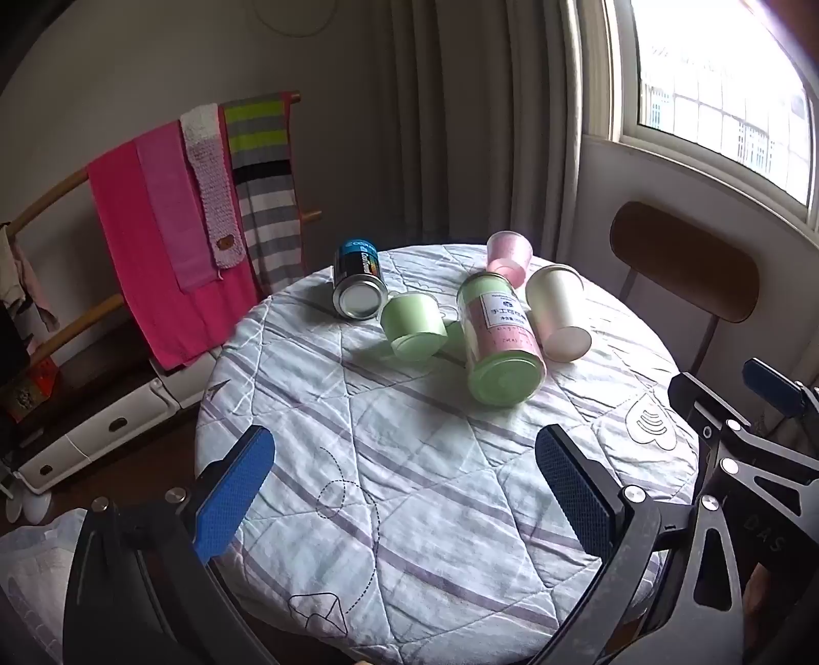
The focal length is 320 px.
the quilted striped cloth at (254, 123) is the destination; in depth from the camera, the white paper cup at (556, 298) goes farther
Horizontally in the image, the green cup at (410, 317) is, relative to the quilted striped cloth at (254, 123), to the right.
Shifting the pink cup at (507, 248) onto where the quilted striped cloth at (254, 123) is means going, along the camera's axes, 610 mm to the left, 563 mm up and 363 mm forward.
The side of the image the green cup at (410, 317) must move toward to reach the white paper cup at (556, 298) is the right.
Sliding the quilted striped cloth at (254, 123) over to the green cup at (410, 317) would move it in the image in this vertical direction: down.
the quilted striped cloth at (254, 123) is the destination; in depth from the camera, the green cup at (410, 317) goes farther
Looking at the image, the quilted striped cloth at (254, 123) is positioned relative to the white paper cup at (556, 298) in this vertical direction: up.
